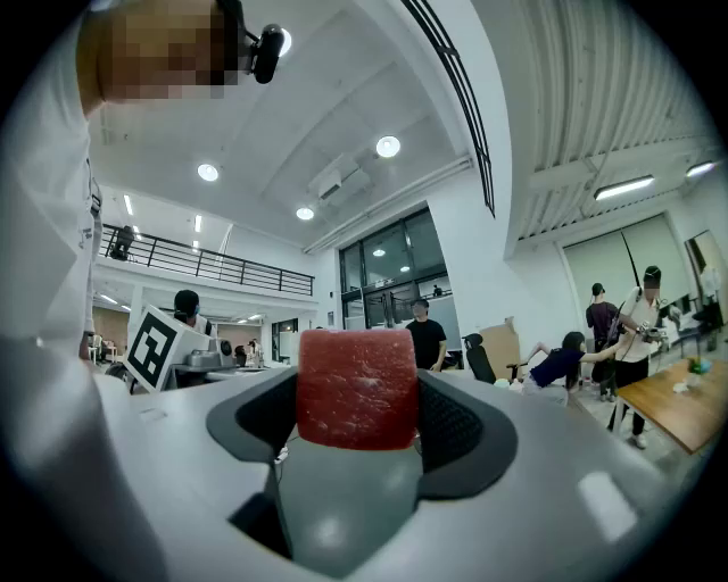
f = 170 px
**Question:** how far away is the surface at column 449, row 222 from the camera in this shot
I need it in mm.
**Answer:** 3768 mm

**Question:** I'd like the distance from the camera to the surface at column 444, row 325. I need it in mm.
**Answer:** 3812 mm

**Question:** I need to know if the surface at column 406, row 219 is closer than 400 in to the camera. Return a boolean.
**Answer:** True

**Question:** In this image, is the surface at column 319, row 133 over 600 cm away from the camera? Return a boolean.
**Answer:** False

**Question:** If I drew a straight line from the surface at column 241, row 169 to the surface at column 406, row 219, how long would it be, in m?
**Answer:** 5.289 m

